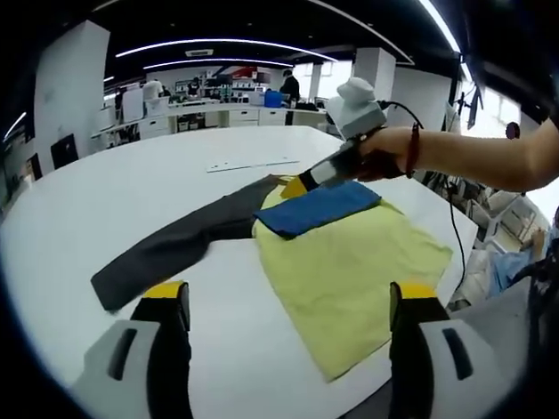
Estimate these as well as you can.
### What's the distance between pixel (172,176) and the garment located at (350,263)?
approximately 19.5 inches

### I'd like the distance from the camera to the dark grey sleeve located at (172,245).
approximately 10.3 inches

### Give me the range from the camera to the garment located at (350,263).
approximately 10.6 inches

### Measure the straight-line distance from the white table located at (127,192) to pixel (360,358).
approximately 23.8 inches

